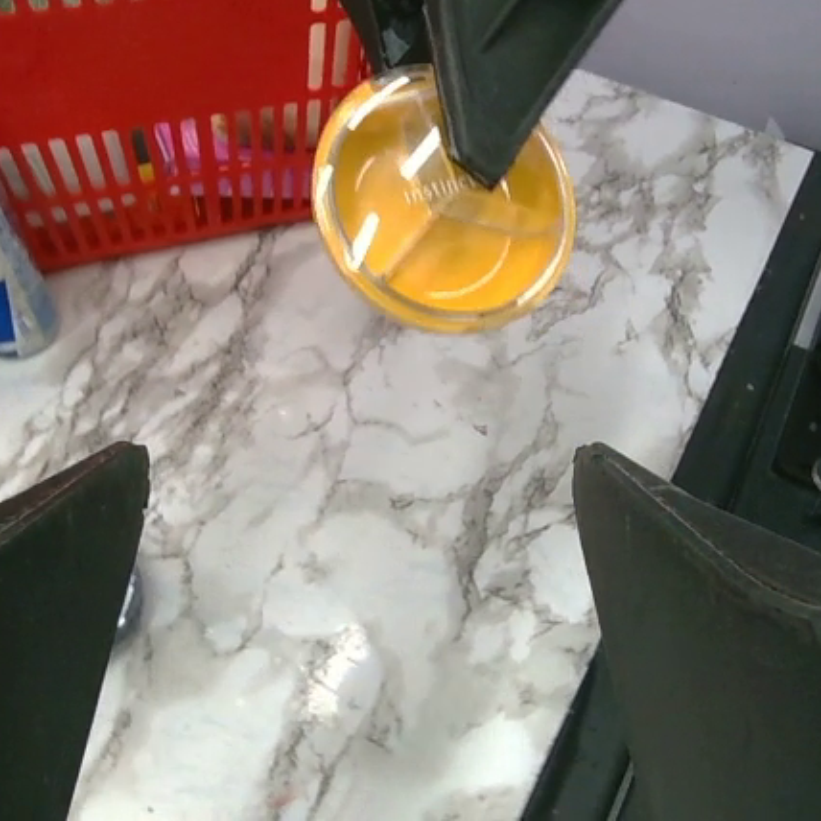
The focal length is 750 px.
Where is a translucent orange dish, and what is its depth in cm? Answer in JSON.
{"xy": [447, 254], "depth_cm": 20.5}
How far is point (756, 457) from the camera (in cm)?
44.6
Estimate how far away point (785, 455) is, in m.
0.441
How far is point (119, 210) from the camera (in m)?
0.479
